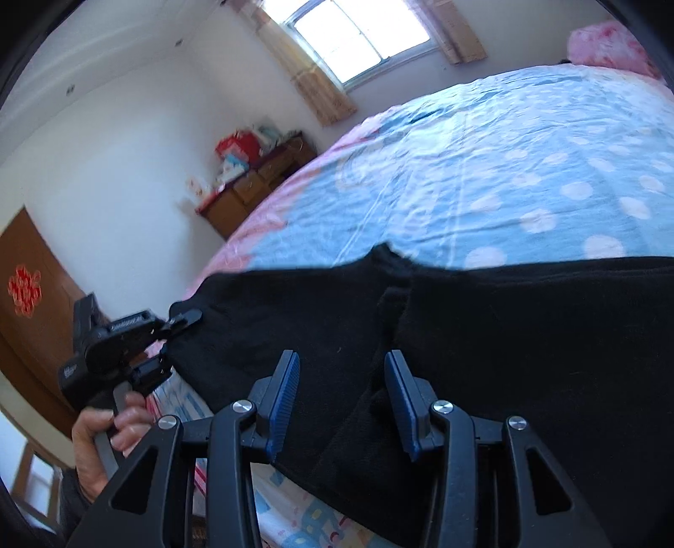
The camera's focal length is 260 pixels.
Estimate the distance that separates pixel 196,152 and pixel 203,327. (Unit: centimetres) 243.9
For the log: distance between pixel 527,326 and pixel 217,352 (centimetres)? 24.3
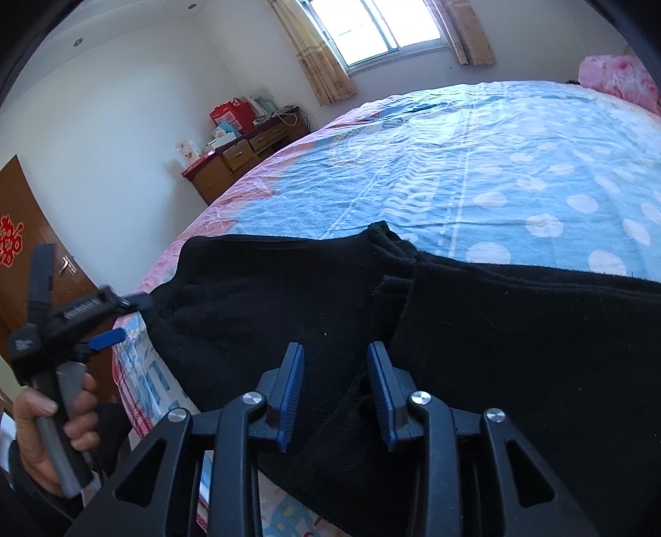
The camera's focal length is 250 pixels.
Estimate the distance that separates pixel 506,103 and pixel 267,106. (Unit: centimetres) 247.3
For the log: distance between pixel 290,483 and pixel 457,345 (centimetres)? 9.7
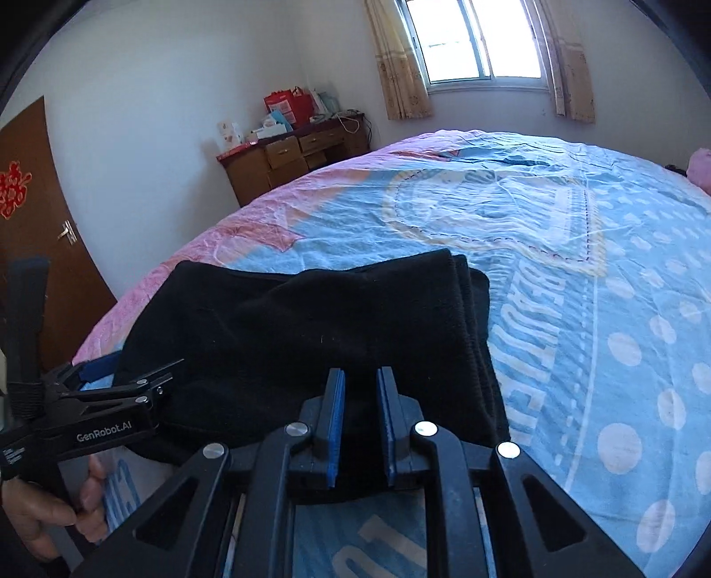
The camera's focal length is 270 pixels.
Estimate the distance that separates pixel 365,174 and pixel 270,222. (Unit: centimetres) 20.3
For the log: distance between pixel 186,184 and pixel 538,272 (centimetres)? 209.7
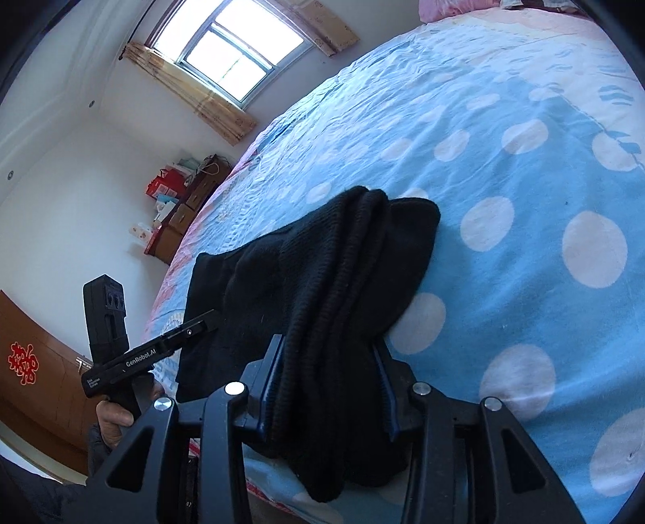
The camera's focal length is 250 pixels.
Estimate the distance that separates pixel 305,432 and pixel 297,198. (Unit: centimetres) 23.2
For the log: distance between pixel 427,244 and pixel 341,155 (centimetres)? 18.0
